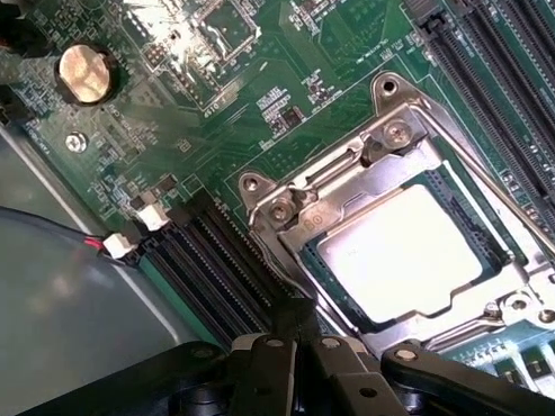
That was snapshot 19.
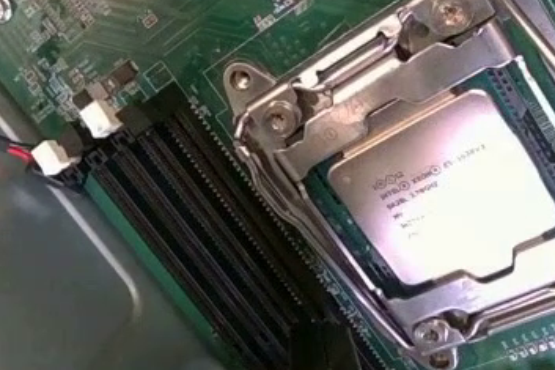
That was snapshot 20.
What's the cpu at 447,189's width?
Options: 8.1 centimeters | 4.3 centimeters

4.3 centimeters

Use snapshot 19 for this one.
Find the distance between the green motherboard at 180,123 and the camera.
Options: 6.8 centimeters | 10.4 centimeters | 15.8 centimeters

15.8 centimeters

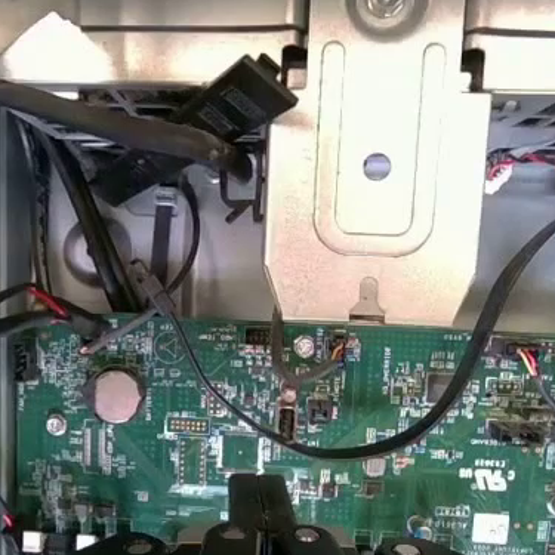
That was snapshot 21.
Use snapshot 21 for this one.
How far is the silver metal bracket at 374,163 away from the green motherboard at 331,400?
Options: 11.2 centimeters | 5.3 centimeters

11.2 centimeters

